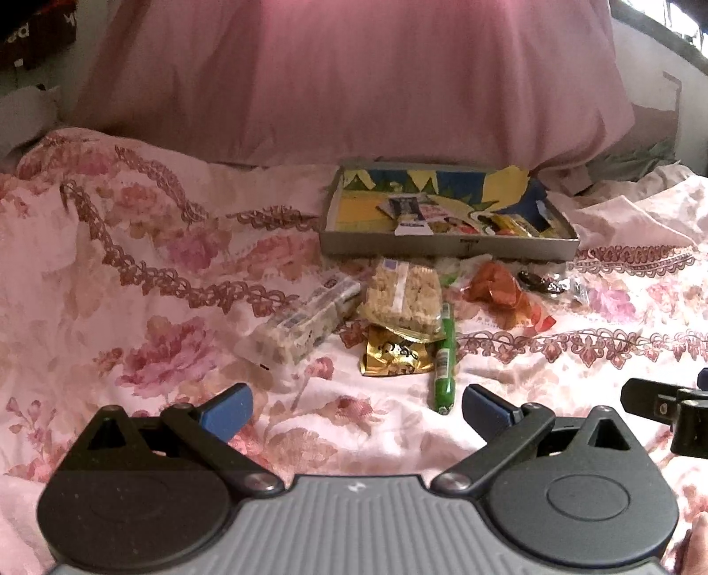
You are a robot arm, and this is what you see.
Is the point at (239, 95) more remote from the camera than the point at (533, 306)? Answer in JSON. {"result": true}
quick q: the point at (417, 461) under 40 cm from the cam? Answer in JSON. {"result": true}
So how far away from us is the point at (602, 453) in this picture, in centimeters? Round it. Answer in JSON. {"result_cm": 6}
